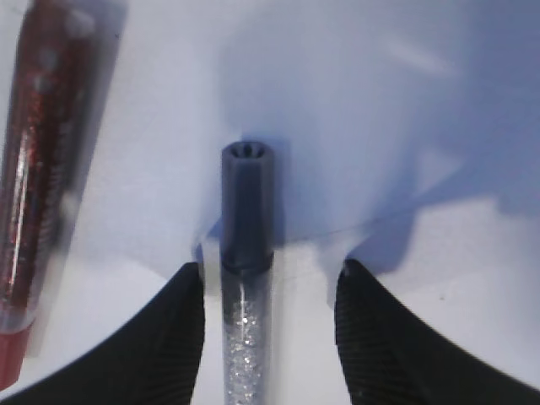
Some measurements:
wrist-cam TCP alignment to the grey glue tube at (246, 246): left: 5 millimetres and up: 18 millimetres
